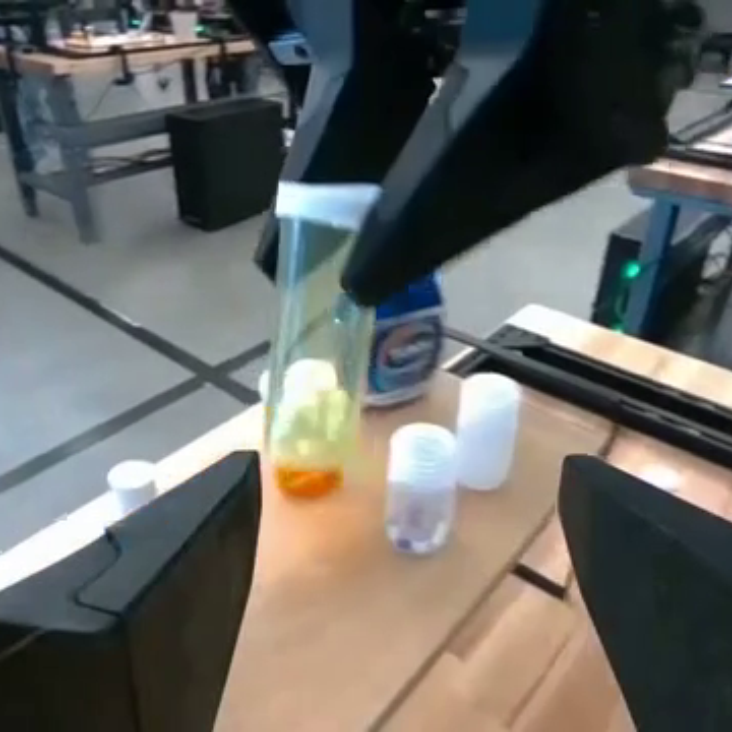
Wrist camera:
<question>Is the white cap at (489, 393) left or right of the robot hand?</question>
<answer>Right for the white cap at (489, 393).</answer>
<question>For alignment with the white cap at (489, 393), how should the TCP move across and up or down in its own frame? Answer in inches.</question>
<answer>Move the gripper 2 in right and 3 in down.</answer>
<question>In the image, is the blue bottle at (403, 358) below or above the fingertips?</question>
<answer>The blue bottle at (403, 358) appears above the fingertips in the image.</answer>
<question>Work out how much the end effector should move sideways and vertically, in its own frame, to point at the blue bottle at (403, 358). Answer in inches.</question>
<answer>You'd move 1 in right and 3 in down.</answer>
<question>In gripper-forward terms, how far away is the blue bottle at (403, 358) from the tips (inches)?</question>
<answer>Estimated 12 in.</answer>
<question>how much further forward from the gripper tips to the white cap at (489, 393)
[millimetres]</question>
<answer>Around 230 mm forward.</answer>
